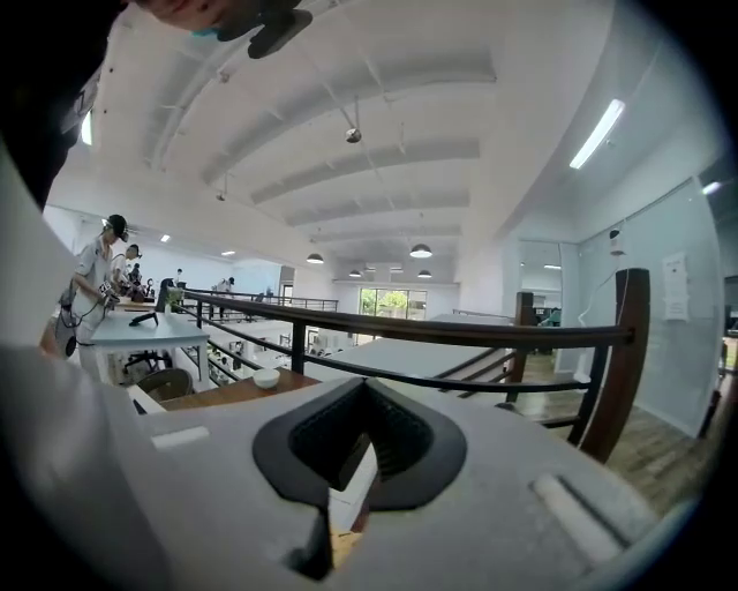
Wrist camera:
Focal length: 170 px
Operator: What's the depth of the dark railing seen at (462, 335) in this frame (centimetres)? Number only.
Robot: 55.7
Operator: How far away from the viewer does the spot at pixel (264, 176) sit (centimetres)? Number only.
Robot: 324.2
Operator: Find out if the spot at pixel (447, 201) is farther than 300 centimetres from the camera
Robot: yes
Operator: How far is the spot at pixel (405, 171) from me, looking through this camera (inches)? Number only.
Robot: 120.9
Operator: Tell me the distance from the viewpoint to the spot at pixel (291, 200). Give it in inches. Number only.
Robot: 165.9
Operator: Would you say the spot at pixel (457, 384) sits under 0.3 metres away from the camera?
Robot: no
